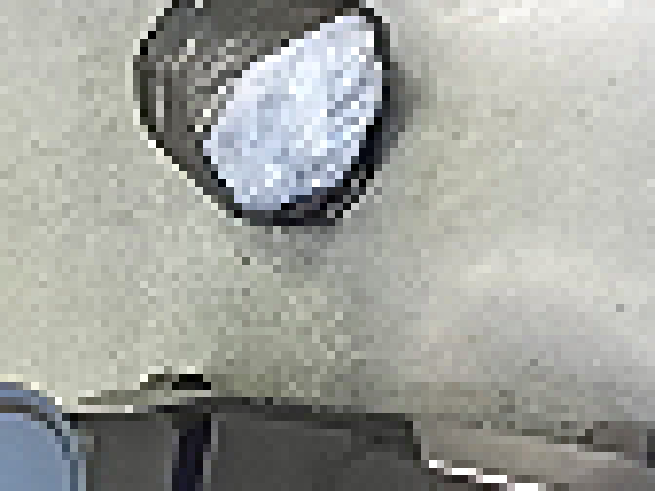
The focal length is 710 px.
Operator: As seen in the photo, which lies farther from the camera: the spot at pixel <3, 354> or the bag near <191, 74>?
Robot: The spot at pixel <3, 354>
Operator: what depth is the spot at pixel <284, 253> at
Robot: 96.8cm
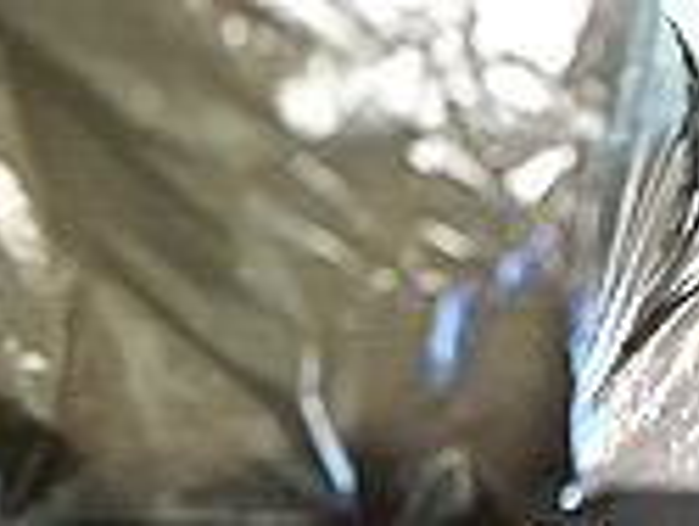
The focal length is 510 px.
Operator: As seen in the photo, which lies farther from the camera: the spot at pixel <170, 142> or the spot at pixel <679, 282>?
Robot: The spot at pixel <679, 282>
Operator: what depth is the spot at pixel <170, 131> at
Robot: 8.2cm
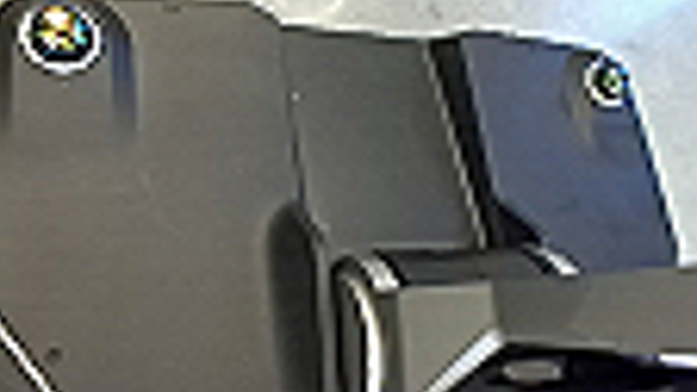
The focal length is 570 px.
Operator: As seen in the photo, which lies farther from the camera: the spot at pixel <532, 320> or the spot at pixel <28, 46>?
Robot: The spot at pixel <28, 46>
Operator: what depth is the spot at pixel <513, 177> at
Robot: 55.5cm
